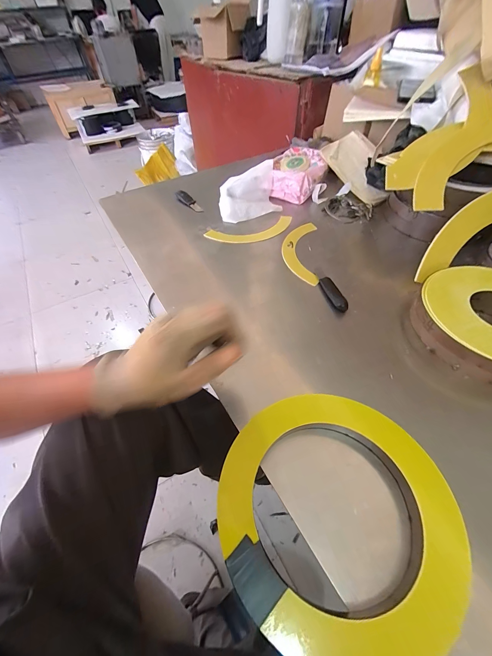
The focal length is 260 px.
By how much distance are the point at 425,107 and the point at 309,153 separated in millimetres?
264

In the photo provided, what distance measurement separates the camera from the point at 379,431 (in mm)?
277

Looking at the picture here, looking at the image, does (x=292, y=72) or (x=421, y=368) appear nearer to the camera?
(x=421, y=368)

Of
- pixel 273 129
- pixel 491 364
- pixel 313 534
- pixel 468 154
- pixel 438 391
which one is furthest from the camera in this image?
pixel 273 129

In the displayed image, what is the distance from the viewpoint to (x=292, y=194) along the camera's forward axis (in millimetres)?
642

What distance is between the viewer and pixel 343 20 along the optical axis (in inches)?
40.05

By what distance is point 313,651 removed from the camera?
0.584 feet

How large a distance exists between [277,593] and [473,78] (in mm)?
893

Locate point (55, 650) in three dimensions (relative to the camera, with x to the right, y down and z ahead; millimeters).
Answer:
(-202, 340, 249)

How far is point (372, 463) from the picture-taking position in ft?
0.91

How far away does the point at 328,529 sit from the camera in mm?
243

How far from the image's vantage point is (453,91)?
580 millimetres

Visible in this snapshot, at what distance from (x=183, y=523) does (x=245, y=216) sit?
0.95 metres

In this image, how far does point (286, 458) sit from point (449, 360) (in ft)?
0.85

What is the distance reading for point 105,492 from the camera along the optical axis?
350 millimetres

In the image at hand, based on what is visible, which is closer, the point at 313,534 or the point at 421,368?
the point at 313,534

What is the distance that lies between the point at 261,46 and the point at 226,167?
0.80 metres

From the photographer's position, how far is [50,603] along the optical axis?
0.27m

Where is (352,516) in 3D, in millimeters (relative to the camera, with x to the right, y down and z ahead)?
(102, 183, 248)

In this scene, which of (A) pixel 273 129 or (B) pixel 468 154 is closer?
(B) pixel 468 154

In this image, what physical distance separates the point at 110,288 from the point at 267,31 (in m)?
1.40

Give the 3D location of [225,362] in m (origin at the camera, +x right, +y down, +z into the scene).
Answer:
(-0.020, 0.033, 0.238)

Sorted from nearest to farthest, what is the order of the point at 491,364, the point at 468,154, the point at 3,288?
the point at 491,364 < the point at 468,154 < the point at 3,288
